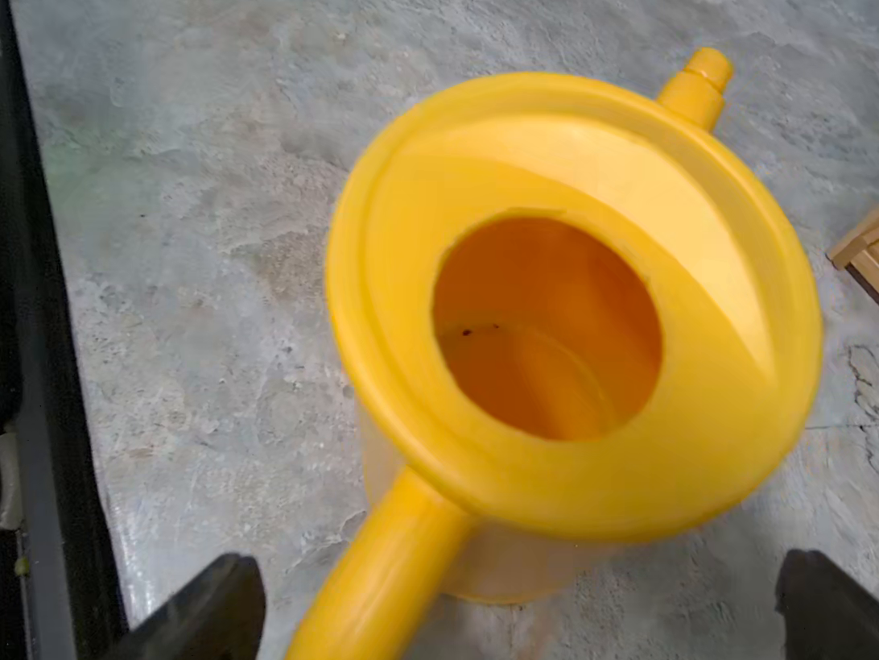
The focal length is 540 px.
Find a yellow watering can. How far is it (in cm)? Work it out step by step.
Location: (541, 443)
Edges: (362, 157), (602, 556)
Size in pixels = √((602 − 362)² + (556 − 157)²) = 466 px
True size ≈ 7.5 cm
Distance from the camera = focal length × true size ÷ size in pixels = 540 × 7.5 ÷ 466 = 8.7 cm
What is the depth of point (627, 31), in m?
0.34
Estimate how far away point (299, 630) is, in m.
0.08
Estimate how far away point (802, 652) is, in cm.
9.1
